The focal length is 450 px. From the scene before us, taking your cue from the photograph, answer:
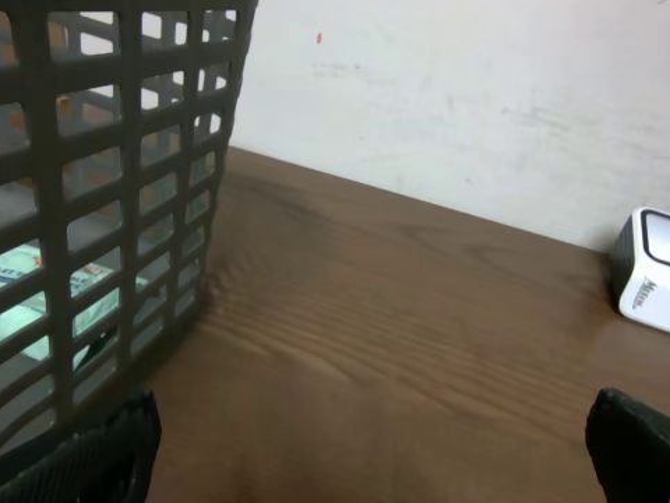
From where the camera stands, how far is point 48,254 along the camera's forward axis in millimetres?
164

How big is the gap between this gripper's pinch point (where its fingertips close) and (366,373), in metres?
0.244

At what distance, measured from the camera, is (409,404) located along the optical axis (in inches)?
12.38

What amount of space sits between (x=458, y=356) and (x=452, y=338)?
21mm

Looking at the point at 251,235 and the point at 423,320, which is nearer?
the point at 423,320

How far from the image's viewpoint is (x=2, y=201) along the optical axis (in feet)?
1.178

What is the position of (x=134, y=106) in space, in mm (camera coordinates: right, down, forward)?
(-74, -54, 174)

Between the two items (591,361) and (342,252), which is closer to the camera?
(591,361)

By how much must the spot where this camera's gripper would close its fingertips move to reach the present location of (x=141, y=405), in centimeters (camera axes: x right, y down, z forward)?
(-4.6, -0.2, 0.2)

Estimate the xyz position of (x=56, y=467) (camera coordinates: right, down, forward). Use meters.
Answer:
(-0.042, 0.033, 0.072)

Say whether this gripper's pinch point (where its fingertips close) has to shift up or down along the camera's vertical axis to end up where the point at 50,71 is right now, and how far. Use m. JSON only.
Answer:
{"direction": "up", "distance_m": 0.085}

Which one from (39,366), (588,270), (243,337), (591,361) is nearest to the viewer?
(39,366)

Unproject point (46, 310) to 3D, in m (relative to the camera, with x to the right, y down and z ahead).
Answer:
(-0.107, 0.022, 0.177)

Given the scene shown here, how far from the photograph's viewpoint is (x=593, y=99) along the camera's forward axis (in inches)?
19.94

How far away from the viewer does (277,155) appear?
2.130 ft

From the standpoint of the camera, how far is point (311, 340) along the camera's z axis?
35.3 centimetres

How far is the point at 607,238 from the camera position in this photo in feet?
1.890

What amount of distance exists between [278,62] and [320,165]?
143 mm

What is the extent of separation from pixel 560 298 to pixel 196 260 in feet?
1.229

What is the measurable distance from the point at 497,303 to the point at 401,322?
0.114m

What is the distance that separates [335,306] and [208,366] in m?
0.120

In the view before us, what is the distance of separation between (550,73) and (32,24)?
52.7 cm

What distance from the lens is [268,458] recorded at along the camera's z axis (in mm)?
265

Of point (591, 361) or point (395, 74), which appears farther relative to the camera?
point (395, 74)

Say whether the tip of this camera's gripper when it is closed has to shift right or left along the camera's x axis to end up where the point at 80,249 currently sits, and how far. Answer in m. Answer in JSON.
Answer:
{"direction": "left", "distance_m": 0.103}

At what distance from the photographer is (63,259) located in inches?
6.74

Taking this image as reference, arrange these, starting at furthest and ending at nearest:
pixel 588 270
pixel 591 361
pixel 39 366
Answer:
1. pixel 588 270
2. pixel 591 361
3. pixel 39 366
